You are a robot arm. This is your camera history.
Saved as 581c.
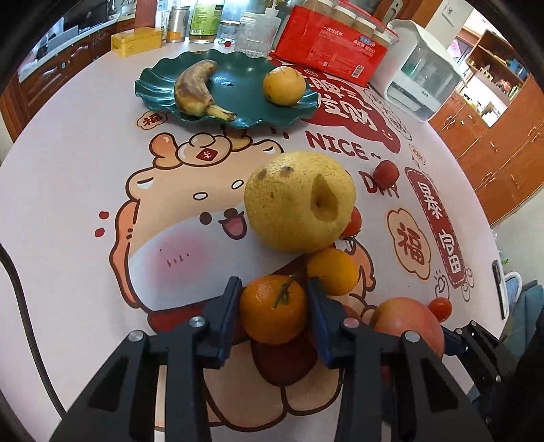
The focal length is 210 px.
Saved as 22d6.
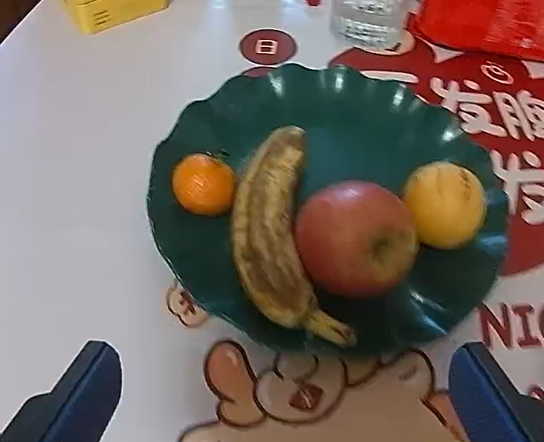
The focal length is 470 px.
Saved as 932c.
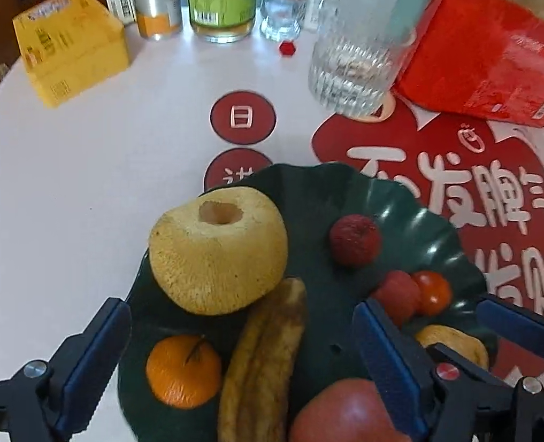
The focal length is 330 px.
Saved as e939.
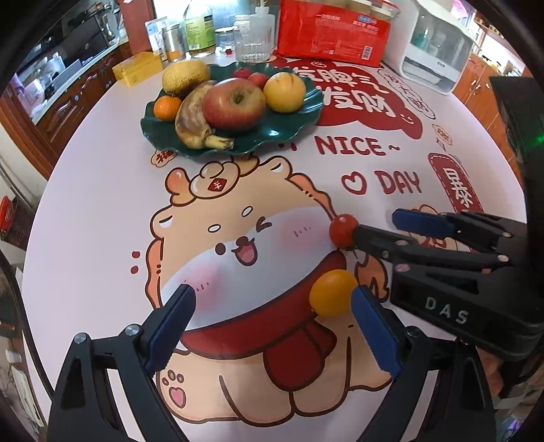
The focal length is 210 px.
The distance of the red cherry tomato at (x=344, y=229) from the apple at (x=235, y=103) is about 155mm.
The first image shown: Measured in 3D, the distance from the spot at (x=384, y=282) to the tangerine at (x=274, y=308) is 124mm.
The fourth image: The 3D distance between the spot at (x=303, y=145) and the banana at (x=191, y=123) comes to 124mm.
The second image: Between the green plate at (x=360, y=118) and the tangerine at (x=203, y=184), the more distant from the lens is the green plate.
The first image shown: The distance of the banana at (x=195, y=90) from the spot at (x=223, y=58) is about 182mm.
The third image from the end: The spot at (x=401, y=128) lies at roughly 356mm from the camera.
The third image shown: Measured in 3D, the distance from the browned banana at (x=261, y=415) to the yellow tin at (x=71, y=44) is 332mm.
